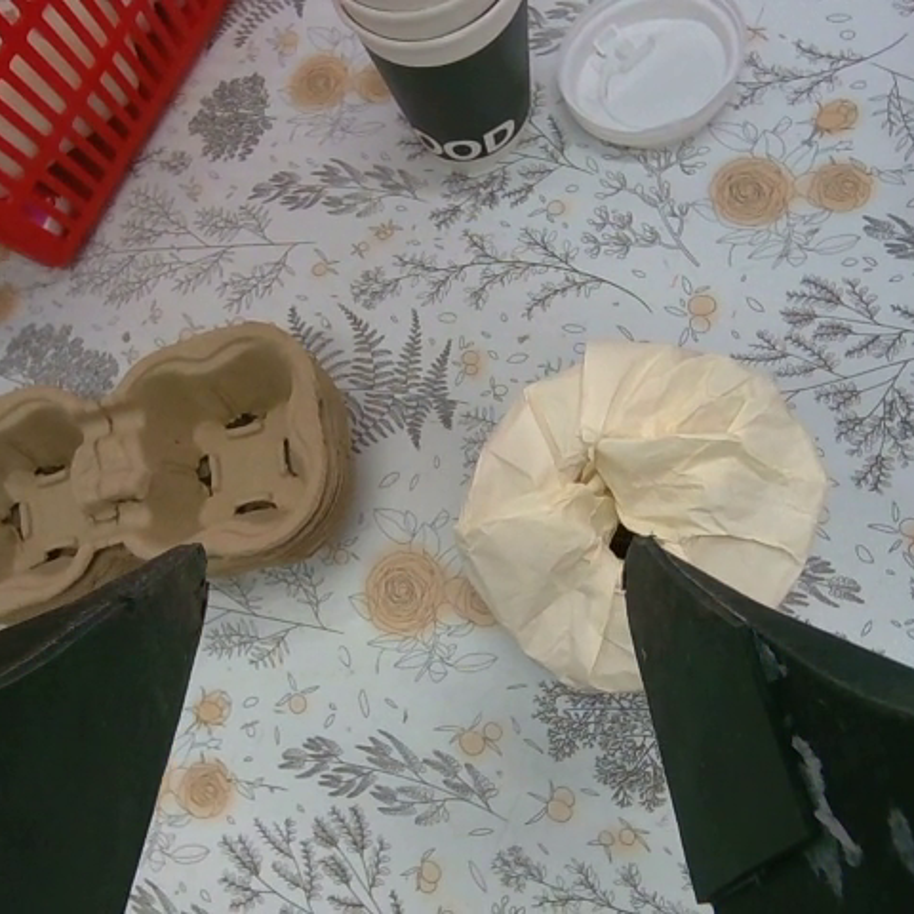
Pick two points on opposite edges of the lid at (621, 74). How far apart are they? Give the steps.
Actual span ≈ 9.0 cm
Endpoints: (558, 74), (737, 74)
Apparent span = 737 - 558 = 179 px
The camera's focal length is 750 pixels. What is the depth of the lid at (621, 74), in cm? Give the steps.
Depth = focal length * actual span / apparent span = 750 * 9.0 / 179 = 37.7 cm
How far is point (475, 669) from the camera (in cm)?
35.4
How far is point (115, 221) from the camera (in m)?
0.473
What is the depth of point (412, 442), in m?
0.388
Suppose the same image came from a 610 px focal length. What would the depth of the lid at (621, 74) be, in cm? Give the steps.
Depth = focal length * actual span / apparent span = 610 * 9.0 / 179 = 30.7 cm
